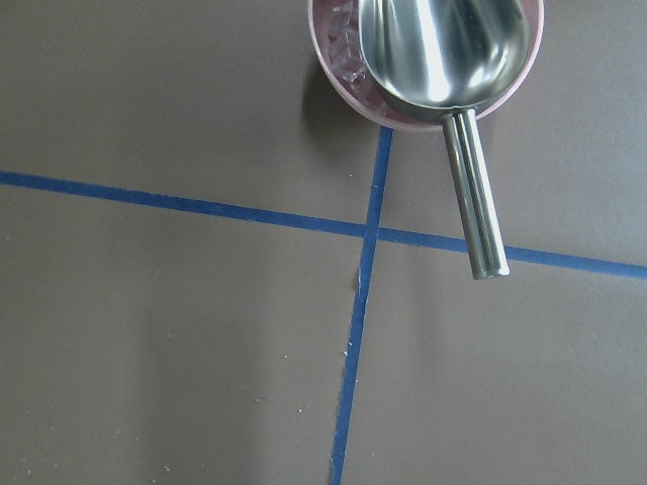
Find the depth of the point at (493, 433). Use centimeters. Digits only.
36.3

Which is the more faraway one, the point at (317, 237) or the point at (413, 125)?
point at (317, 237)

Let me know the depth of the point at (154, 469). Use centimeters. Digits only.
35.7

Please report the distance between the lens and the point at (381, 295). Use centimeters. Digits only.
36.2

